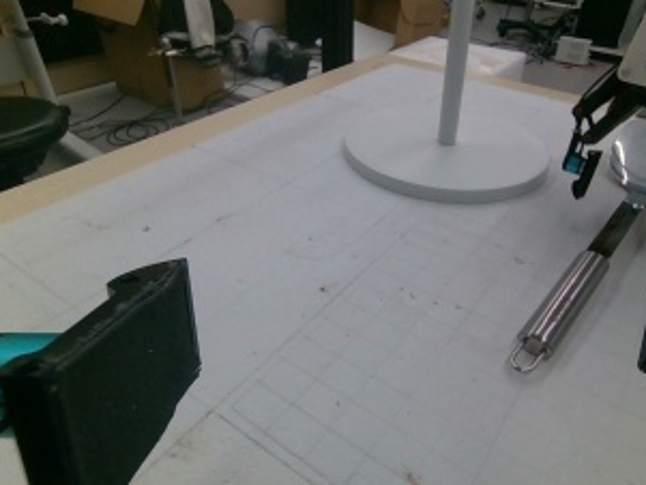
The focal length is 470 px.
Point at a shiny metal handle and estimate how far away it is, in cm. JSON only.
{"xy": [539, 335], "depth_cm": 27.4}
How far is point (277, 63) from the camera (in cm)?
247.0
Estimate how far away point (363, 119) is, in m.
0.522
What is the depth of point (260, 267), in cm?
32.8
